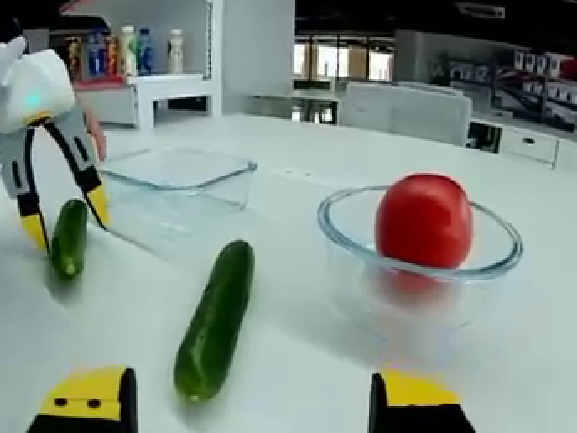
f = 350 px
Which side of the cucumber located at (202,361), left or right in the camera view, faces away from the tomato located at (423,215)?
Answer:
left
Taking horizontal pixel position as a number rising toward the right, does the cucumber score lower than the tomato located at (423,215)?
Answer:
yes
